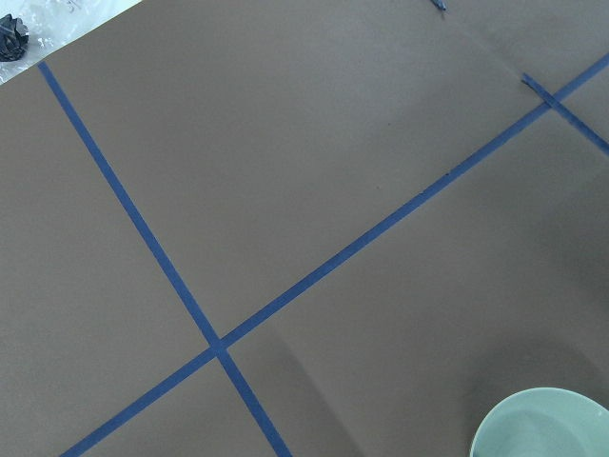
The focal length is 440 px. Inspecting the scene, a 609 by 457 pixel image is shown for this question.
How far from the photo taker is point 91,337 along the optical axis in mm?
395

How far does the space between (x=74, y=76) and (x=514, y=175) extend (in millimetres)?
481

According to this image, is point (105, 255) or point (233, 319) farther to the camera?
point (105, 255)

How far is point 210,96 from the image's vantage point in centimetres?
47.6

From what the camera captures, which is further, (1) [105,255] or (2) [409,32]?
(2) [409,32]

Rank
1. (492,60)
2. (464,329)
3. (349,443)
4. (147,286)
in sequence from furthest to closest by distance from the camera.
(492,60) → (147,286) → (464,329) → (349,443)

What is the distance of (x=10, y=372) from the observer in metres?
0.390

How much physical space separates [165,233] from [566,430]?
1.244ft

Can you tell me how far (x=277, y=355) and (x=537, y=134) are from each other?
32.5 centimetres

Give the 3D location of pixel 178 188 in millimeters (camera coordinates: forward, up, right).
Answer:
(441, 43, -126)

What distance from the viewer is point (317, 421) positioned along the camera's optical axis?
14.08 inches

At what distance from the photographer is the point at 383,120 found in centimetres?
45.0

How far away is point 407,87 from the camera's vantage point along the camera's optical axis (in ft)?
1.512

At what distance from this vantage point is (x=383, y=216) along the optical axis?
41.4 centimetres

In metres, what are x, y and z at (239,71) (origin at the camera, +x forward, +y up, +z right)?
(0.484, 0.174, -0.072)

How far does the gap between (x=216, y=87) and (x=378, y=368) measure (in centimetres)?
33.2

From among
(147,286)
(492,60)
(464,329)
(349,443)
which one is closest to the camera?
(349,443)

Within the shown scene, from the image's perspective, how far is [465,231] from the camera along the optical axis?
0.403 m

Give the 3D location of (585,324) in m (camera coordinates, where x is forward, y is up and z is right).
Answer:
(0.368, -0.078, 0.234)

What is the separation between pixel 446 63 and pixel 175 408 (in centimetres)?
42.7

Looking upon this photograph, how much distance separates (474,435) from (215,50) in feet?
1.496

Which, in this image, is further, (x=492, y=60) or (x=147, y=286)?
(x=492, y=60)

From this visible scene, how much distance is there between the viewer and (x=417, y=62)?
0.471 metres
